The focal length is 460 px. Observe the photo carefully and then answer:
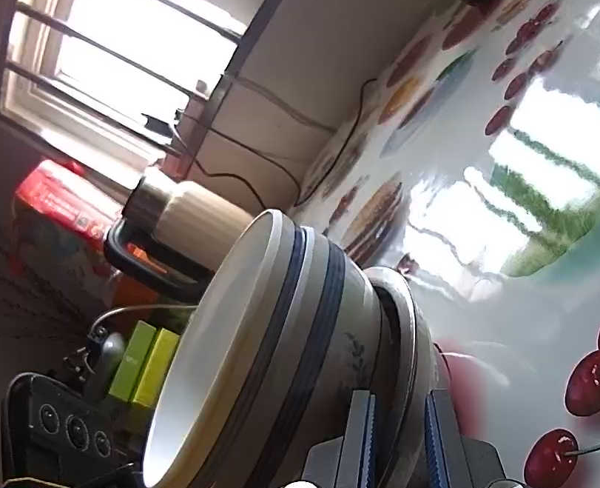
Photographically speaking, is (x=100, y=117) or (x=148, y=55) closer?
(x=148, y=55)

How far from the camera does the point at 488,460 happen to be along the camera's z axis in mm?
82

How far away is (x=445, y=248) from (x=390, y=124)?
0.255 meters

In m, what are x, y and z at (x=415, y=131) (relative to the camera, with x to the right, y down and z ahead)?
(0.091, -0.093, 0.355)

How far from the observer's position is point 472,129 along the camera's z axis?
0.255 metres

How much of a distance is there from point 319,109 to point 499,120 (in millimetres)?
559

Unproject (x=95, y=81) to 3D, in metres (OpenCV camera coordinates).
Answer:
(-0.457, -0.352, 0.881)

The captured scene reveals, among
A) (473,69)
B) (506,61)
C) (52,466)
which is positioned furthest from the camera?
(473,69)

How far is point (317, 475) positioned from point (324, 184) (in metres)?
0.515

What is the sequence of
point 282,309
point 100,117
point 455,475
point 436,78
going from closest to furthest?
point 455,475
point 282,309
point 436,78
point 100,117

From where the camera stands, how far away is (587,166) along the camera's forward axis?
0.142 meters

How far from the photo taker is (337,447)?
0.314ft

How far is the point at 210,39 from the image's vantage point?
745 millimetres

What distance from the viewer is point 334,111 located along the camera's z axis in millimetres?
753

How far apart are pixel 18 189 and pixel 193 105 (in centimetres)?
41.6

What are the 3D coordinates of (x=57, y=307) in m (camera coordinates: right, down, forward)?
(-0.672, 0.153, 1.112)

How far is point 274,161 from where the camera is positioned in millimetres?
838

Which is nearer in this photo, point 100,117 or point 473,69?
point 473,69

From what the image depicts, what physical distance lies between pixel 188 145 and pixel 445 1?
53.2cm

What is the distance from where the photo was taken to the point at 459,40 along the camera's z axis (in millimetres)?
384

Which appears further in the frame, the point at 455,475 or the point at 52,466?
the point at 52,466

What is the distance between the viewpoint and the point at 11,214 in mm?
863

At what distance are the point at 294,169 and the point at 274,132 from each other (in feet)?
0.262
